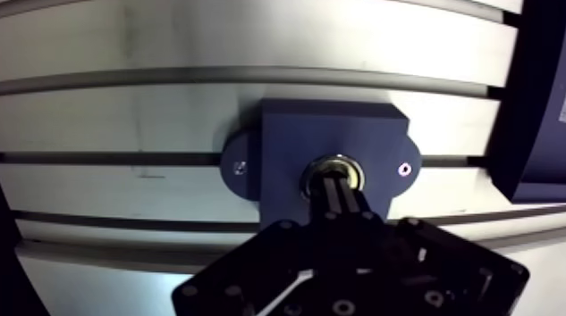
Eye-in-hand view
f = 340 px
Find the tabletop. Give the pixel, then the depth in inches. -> 118,105, 6.9 inches
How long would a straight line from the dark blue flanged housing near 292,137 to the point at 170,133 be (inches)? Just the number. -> 2.8
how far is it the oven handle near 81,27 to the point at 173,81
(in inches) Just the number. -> can't see any oven handle
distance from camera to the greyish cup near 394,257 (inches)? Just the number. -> not in the image
